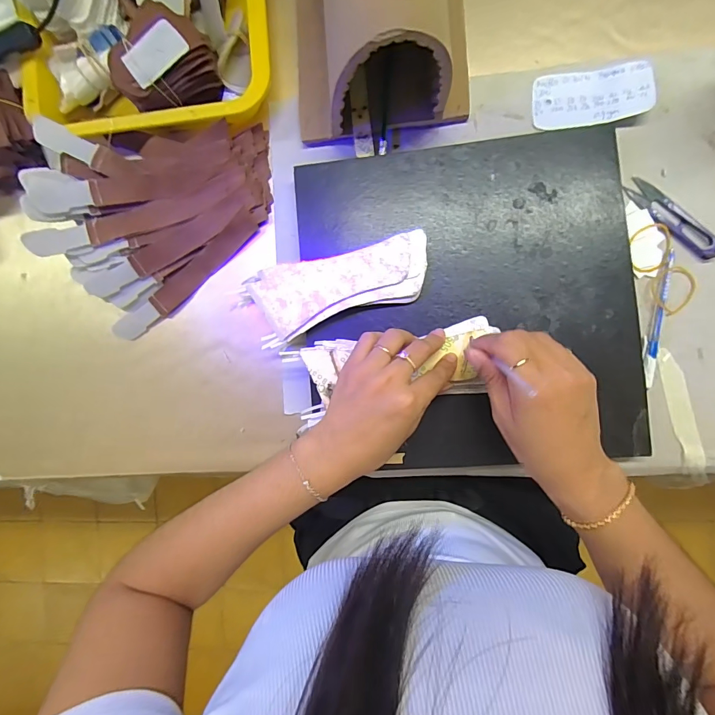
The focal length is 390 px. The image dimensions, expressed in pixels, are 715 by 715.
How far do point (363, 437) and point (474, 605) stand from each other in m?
0.125

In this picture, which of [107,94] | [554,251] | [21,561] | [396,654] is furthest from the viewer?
[21,561]

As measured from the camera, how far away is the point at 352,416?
0.296 meters

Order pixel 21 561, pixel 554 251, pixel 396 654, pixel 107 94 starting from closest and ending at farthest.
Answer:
pixel 396 654, pixel 554 251, pixel 107 94, pixel 21 561

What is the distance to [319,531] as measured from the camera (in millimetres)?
466

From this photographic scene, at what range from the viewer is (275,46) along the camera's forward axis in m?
0.398

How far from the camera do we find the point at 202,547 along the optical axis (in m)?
0.303

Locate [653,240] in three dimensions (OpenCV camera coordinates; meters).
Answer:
(0.277, -0.110, 0.364)

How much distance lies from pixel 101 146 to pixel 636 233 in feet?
1.690

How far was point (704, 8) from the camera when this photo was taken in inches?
14.24

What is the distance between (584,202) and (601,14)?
7.52 inches

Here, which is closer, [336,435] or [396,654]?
[396,654]

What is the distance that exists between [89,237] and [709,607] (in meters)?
0.600

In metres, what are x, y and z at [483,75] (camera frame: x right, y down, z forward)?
(0.122, -0.273, 0.376)

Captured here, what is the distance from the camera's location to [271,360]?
1.358ft

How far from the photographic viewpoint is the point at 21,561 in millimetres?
1280

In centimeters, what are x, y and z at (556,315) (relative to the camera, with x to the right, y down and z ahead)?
(18.4, -3.9, 35.8)

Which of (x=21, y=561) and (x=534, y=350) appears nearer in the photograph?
(x=534, y=350)

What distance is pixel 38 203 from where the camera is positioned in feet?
1.217

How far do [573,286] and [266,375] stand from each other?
31.3 centimetres

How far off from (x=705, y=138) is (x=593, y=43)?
13.9cm

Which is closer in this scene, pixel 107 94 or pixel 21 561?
pixel 107 94

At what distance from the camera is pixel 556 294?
35.7 centimetres
